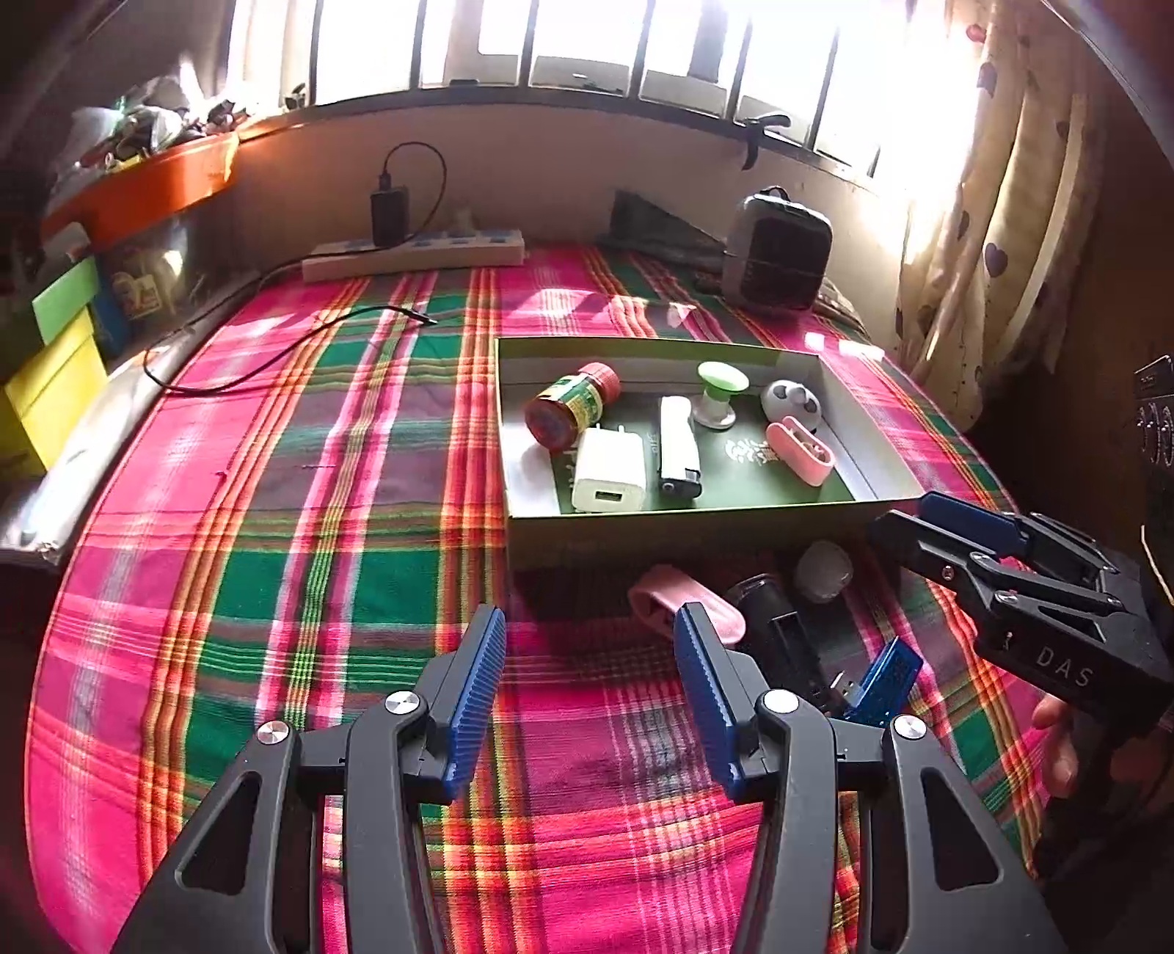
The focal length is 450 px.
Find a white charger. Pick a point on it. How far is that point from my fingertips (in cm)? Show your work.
Where the fingertips would meet: pixel (585, 616), depth ≈ 13.1 cm
White charger: pixel (609, 461), depth ≈ 21.4 cm
Forward = object depth − fingertip depth = 21.4 − 13.1 = 8.3 cm
Right of the fingertips ≈ 1.1 cm
Down from the fingertips ≈ -5.2 cm
Straight-line distance = √(forward² + right² + down²) = √(8.3² + 1.1² + (-5.2)²) = 9.9 cm
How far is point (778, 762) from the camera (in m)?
0.064
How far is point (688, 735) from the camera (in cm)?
15.1
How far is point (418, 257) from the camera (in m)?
0.415
